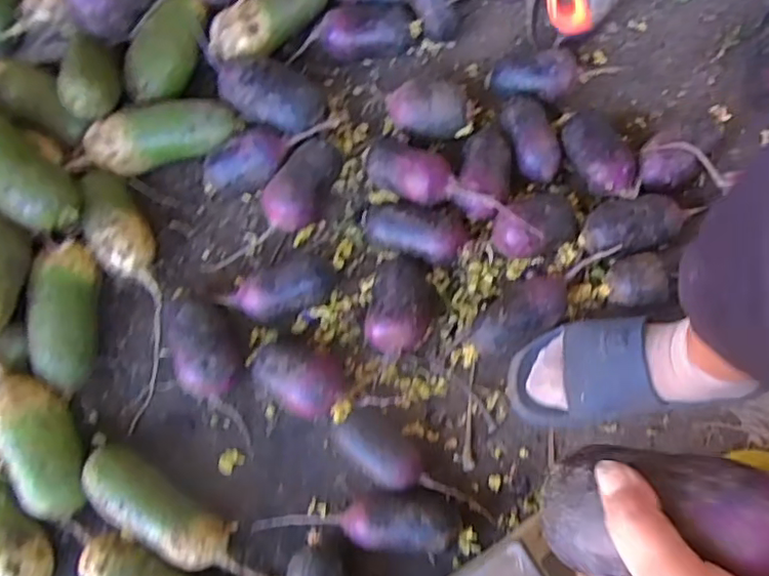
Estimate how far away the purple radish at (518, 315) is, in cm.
64.8
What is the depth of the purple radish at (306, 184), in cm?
68.1
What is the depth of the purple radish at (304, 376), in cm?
64.2
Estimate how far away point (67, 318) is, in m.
0.628
